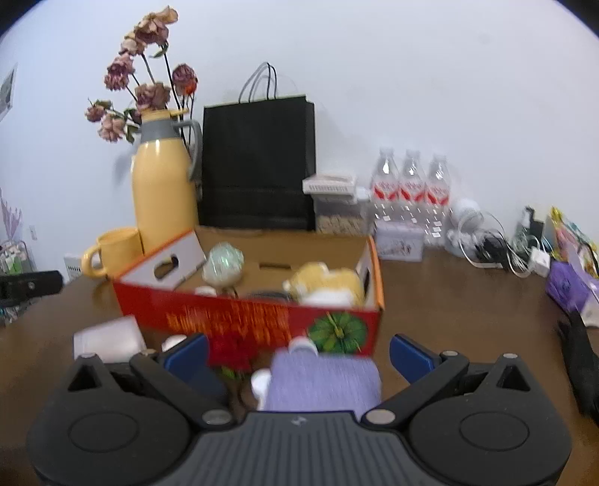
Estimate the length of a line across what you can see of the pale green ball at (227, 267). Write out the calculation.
Physical span ~ 6.1 cm
Edges: (206, 259), (242, 274)
Apparent span = sqrt((242 - 206)**2 + (274 - 259)**2) = 39 px
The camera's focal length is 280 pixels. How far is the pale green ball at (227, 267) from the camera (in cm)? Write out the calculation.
Depth = focal length * physical span / apparent span = 280 * 6.1 / 39 = 43.8 cm
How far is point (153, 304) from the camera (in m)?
0.30
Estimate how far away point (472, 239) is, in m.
0.58
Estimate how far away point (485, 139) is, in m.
0.52
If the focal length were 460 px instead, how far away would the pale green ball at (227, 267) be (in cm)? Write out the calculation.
Depth = focal length * physical span / apparent span = 460 * 6.1 / 39 = 71.9 cm
